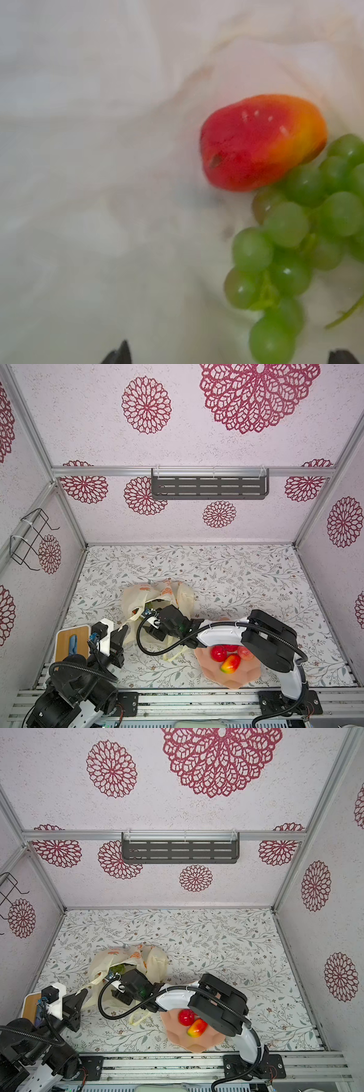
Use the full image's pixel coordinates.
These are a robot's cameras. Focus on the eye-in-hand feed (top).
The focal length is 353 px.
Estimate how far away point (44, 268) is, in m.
0.160
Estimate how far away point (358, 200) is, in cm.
15.8
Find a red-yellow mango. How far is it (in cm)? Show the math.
Location: (260, 140)
Opposite edges: (201, 161), (324, 118)
Size in pixels = sqrt((324 - 201)**2 + (161 - 118)**2) = 130 px
Actual size ~ 6.5 cm
Distance = focal length * actual size / size in pixels = 353 * 6.5 / 130 = 17.6 cm
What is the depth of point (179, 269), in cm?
17.0
